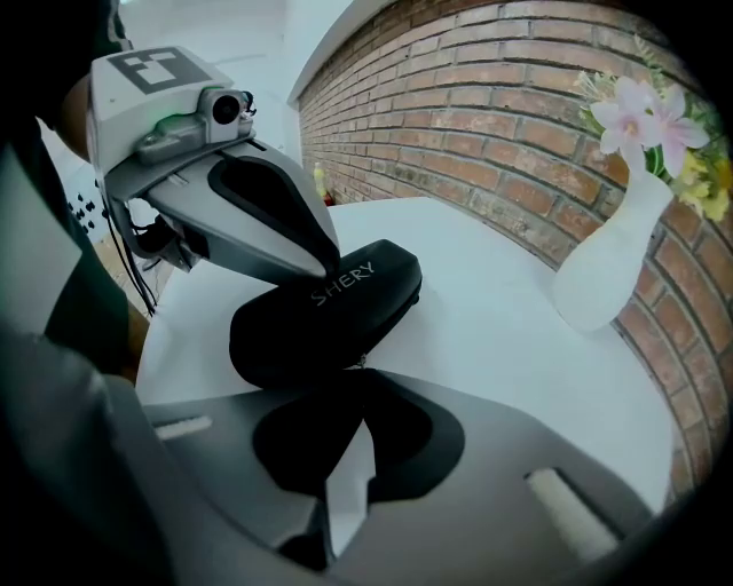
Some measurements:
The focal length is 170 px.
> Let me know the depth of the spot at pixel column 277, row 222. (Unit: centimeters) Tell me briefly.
Somewhere near 8.0 centimeters.
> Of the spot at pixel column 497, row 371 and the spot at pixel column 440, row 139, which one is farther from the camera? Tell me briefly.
Probably the spot at pixel column 440, row 139.
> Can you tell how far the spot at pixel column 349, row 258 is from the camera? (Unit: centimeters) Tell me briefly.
13.6 centimeters.
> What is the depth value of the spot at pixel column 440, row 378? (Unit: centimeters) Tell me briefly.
Somewhere near 11.8 centimeters.
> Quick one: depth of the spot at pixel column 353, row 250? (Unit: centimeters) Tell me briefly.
Maybe 23.8 centimeters.
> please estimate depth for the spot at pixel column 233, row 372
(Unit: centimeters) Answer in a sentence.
It's roughly 11.2 centimeters from the lens.
